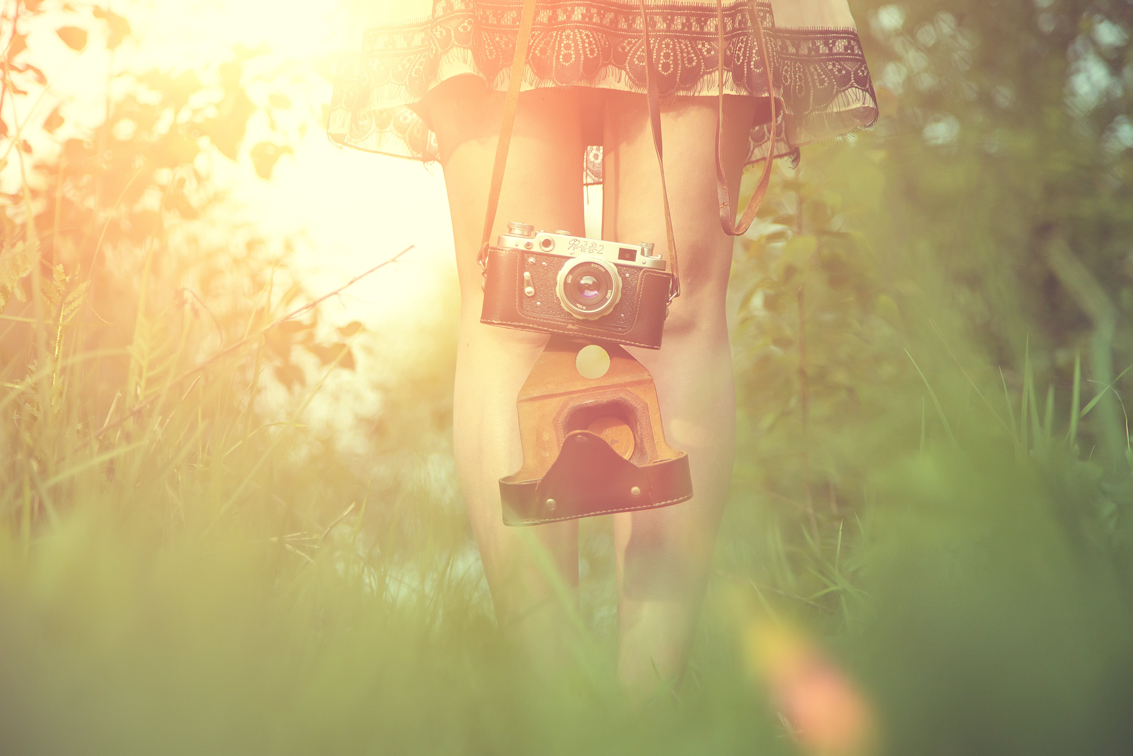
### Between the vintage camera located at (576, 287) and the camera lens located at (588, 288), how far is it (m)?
~0.009 m

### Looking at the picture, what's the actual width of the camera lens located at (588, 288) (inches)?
1.9 in, roughly.

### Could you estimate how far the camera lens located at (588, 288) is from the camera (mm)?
762 mm or so.

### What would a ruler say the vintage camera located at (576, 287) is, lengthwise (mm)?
I make the vintage camera located at (576, 287) about 137 mm.

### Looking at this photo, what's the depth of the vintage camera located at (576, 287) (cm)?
It's 76.1 cm away.

